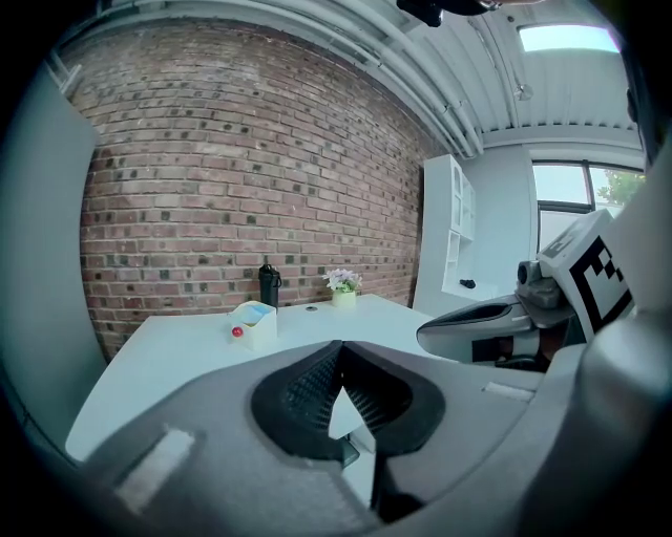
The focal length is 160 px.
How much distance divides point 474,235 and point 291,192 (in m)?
2.195

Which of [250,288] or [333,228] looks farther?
[333,228]

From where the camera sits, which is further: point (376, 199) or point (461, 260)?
point (461, 260)

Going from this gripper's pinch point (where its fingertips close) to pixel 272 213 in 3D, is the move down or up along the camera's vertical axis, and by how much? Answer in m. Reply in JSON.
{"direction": "up", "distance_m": 0.293}

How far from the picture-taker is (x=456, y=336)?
103 mm

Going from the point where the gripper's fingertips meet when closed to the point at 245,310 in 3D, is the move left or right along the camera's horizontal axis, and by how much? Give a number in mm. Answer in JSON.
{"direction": "left", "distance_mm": 263}

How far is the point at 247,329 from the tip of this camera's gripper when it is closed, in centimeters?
39.1

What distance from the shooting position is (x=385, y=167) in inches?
38.71

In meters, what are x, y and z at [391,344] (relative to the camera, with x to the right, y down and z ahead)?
(0.181, 0.262, 0.492)

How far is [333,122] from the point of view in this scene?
71.2 cm

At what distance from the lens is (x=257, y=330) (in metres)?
0.390

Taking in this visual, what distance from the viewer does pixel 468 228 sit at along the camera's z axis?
1438mm

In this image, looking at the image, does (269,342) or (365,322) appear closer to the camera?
(269,342)

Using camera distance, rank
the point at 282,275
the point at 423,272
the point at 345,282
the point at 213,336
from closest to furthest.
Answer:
the point at 213,336 → the point at 282,275 → the point at 345,282 → the point at 423,272

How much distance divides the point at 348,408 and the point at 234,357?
319mm

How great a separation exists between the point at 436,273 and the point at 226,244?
139.0 centimetres

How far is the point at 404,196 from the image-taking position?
3.757 feet

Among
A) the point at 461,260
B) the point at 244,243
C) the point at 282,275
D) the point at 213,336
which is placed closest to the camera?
the point at 213,336

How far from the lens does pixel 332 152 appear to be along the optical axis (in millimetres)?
750

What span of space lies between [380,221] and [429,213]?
0.515 metres

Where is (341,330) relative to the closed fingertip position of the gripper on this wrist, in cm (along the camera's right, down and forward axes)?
(0.6, 18.3, 45.5)

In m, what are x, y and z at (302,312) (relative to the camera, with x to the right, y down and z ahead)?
(-0.158, 0.202, 0.694)

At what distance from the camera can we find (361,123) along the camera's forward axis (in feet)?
2.665

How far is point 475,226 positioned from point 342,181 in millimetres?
1934

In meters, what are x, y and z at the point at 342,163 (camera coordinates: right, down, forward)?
(0.028, -0.590, 0.797)

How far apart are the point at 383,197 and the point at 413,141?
0.772m

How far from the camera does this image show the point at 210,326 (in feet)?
1.513
